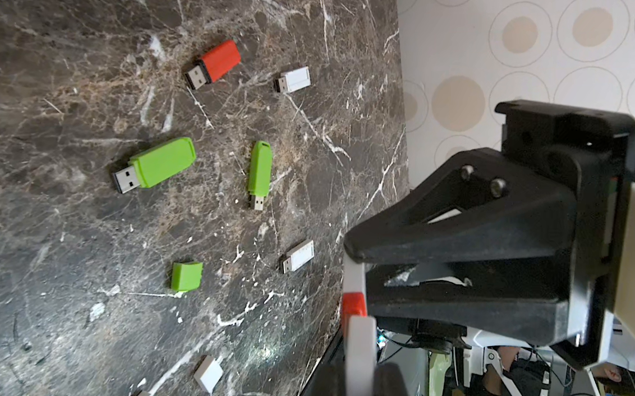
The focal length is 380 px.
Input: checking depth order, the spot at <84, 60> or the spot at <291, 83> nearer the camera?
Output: The spot at <84, 60>
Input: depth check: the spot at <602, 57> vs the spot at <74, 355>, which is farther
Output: The spot at <602, 57>
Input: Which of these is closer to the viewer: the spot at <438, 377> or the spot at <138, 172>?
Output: The spot at <138, 172>
